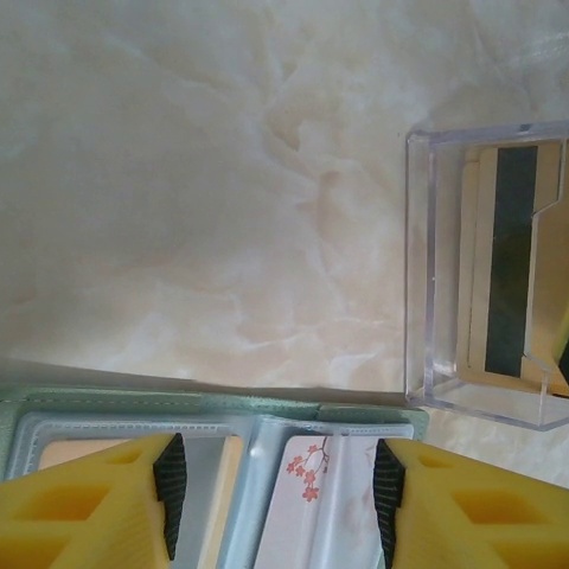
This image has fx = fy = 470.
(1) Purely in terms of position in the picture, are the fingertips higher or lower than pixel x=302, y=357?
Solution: In the picture, the fingertips appear lower than pixel x=302, y=357.
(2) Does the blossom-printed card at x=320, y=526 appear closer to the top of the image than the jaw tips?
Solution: No.
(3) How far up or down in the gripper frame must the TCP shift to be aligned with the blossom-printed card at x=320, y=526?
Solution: Move the gripper 2.8 inches down.
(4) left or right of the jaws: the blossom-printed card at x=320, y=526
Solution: I'd say right.
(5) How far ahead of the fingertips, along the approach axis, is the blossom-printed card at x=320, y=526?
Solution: The blossom-printed card at x=320, y=526 is 1.5 inches ahead.
